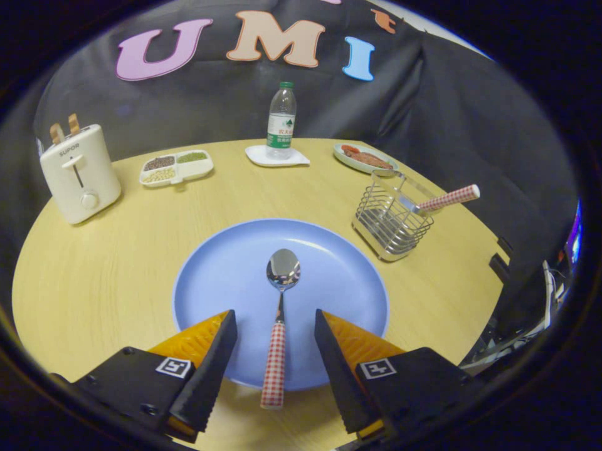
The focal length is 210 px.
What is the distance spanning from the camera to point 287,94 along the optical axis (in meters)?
0.374

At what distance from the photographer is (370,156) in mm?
539

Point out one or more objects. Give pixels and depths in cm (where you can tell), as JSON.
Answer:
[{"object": "white toaster", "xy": [79, 174]}, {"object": "blue plate", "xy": [216, 275], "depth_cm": 19.5}, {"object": "wire cutlery holder", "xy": [393, 220]}, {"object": "white coaster", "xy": [275, 156], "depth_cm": 47.3}, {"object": "round wooden bench", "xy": [98, 282]}]

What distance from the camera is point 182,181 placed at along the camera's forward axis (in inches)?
13.78

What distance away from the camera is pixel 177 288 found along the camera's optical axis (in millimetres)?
153

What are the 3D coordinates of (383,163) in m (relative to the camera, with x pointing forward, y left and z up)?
(0.525, -0.235, 0.202)

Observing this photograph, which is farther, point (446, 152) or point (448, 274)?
point (446, 152)

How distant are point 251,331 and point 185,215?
0.719ft

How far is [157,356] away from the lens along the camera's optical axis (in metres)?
0.056

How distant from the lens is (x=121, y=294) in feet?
0.498

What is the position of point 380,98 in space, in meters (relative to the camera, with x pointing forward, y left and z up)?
(0.719, -0.383, 0.671)

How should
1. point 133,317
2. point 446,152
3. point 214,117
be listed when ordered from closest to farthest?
point 133,317, point 214,117, point 446,152

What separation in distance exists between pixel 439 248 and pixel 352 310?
242 mm

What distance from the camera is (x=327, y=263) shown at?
235mm

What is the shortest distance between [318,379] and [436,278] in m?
0.236

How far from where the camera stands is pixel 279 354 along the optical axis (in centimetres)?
11.4

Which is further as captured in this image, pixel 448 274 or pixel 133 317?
pixel 448 274

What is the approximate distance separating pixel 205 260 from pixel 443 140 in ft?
3.628
